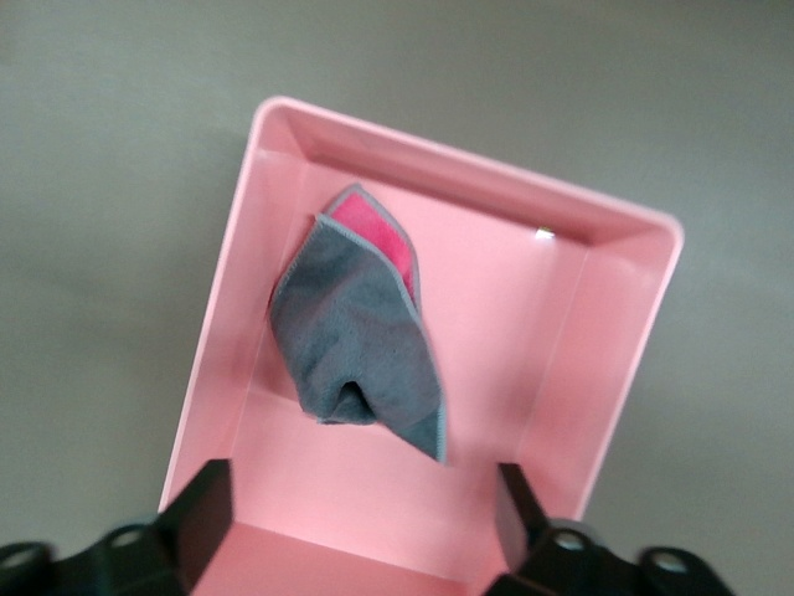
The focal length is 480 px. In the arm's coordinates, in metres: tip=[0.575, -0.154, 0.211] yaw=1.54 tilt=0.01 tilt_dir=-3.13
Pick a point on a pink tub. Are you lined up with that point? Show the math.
Pink tub: pixel (547, 272)
Where the gripper would land: (380, 373)
Gap right in the image ≈ 0.124 m
Gap up in the image ≈ 0.058 m
Image right, in the arm's axes = (cos(yaw), sin(yaw)) = (cos(1.54), sin(1.54)) = (0.031, 1.000)
Image up, in the arm's axes = (-sin(yaw), cos(yaw)) = (-1.000, 0.031)
Move = gap right × image right + gap up × image up = 0.124 × (0.031, 1.000) + 0.058 × (-1.000, 0.031) = (-0.054, 0.126) m
Target = tip + move = (0.575, -0.154) + (-0.054, 0.126) = (0.521, -0.028) m
Distance to move = √((-0.054)² + 0.126²) = 0.137 m
Lined up (within 0.02 m)? 0.137 ≥ 0.02, so no
